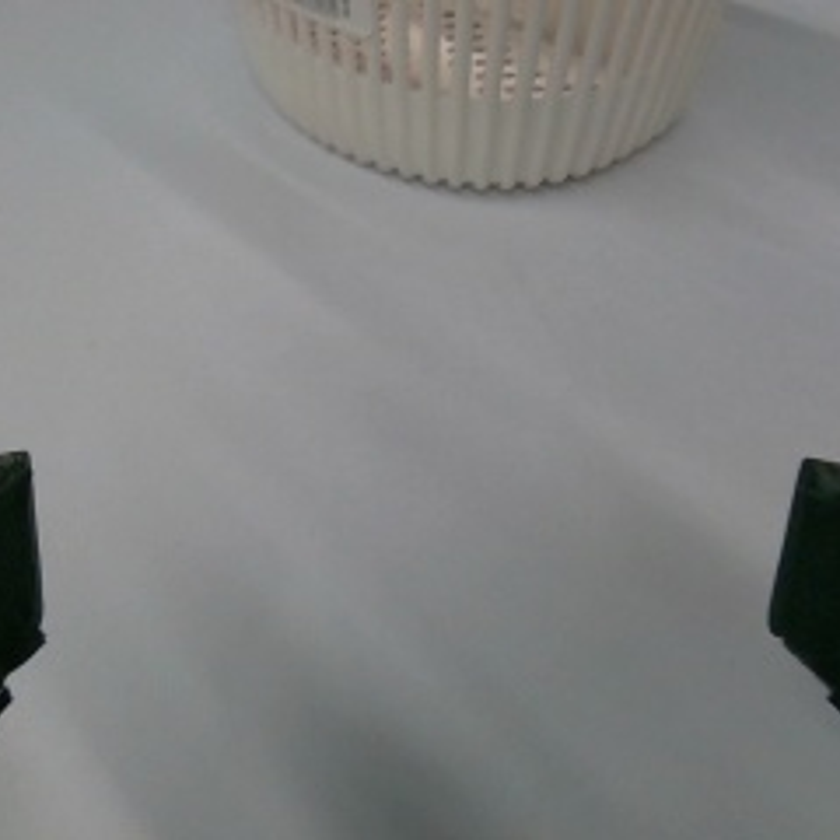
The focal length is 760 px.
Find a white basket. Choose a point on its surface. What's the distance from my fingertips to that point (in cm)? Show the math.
Where the fingertips would meet: at (388, 464), depth ≈ 11.2 cm
White basket: at (561, 75), depth ≈ 18.6 cm
Ahead = object depth - fingertip depth = 18.6 - 11.2 = 7.4 cm
Right of the fingertips ≈ 4.9 cm
Down from the fingertips ≈ -9.1 cm
Straight-line distance = √(ahead² + right² + down²) = √(7.4² + 4.9² + (-9.1)²) = 12.7 cm
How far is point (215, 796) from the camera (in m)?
0.132
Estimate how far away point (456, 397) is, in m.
0.176
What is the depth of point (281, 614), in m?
0.150
